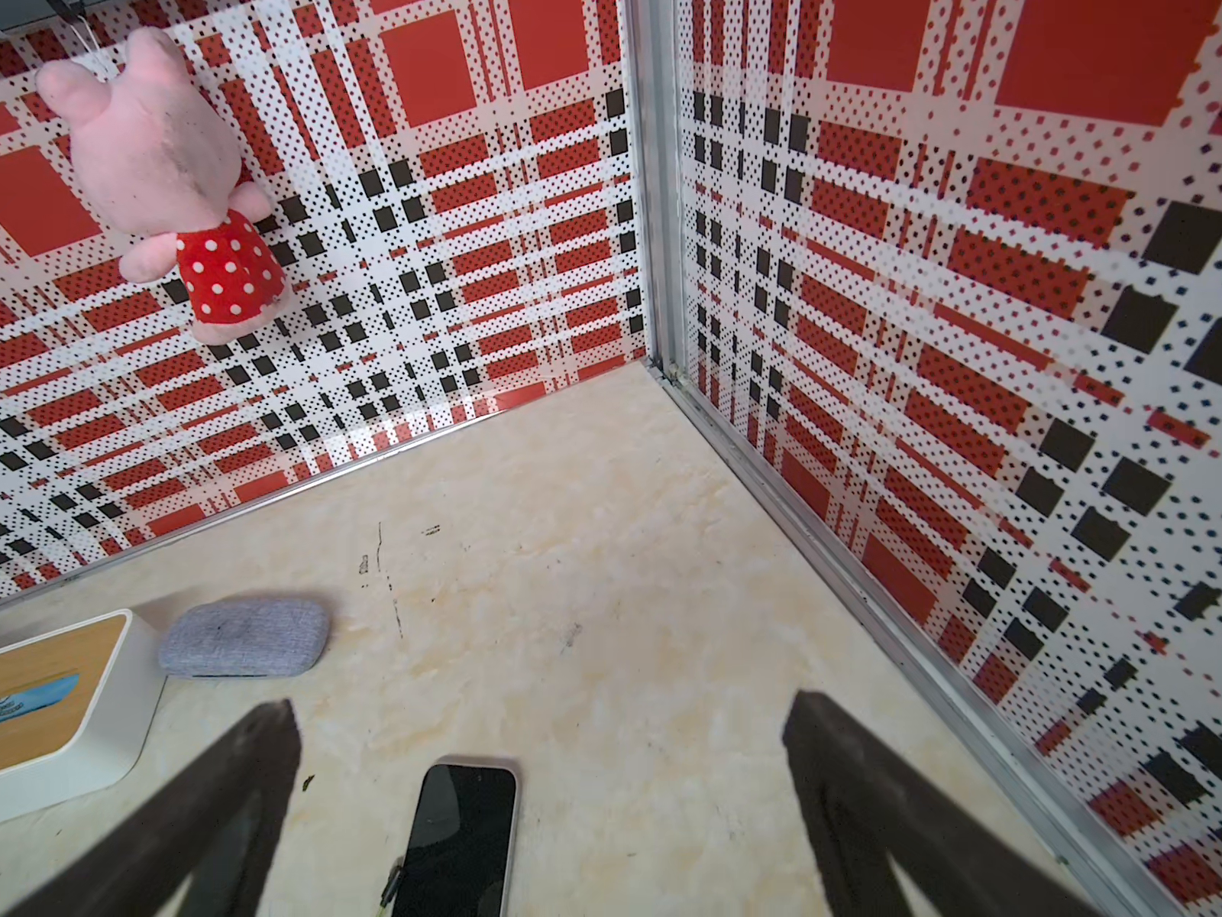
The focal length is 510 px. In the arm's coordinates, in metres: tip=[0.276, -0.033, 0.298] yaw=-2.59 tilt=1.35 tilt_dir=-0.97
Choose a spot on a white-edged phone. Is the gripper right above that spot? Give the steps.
White-edged phone: at (464, 833)
Going straight down, the gripper lands: below the image
Gap right in the image ≈ -0.115 m
Gap up in the image ≈ 0.071 m
Image right, in the arm's axes = (cos(yaw), sin(yaw)) = (cos(-2.59), sin(-2.59)) = (-0.852, -0.524)
Image up, in the arm's axes = (-sin(yaw), cos(yaw)) = (0.524, -0.852)
Move = gap right × image right + gap up × image up = -0.115 × (-0.852, -0.524) + 0.071 × (0.524, -0.852) = (0.135, 0.000) m
Target = tip + move = (0.276, -0.033) + (0.135, 0.000) = (0.411, -0.033) m
Length of the move = √(0.135² + 0.000²) = 0.135 m
Lined up (within 0.02 m)? 0.135 ≥ 0.02, so no
